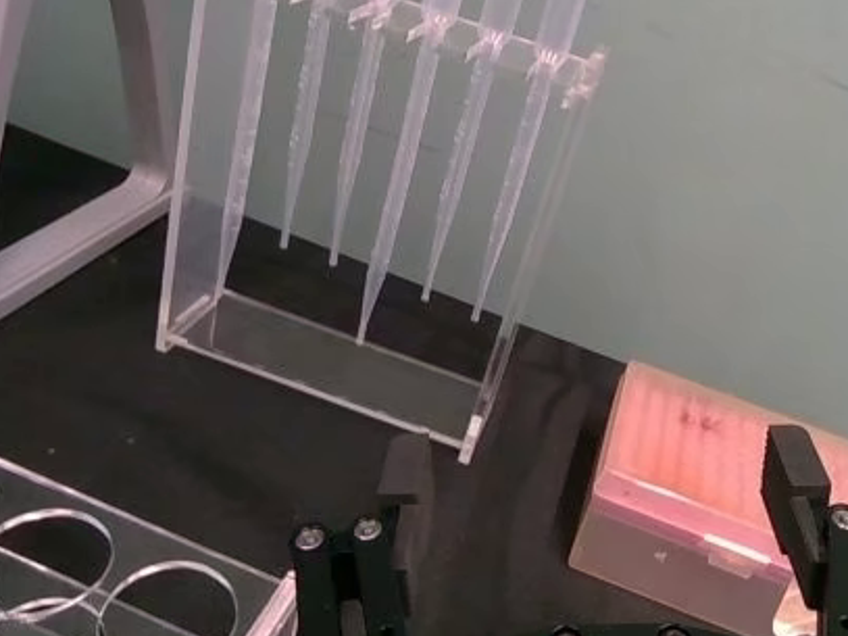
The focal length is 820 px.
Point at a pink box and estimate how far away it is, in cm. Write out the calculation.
Position in the image: (707, 476)
Opposite edges: (683, 609), (752, 403)
Size in the image = sqrt((752 - 683)^2 + (609 - 403)^2) = 217 px
True size: about 9.1 cm
Depth = focal length * true size / size in the image = 820 * 9.1 / 217 = 34.4 cm
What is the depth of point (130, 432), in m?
0.33
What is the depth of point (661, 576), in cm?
32.6
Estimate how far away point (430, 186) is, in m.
0.82
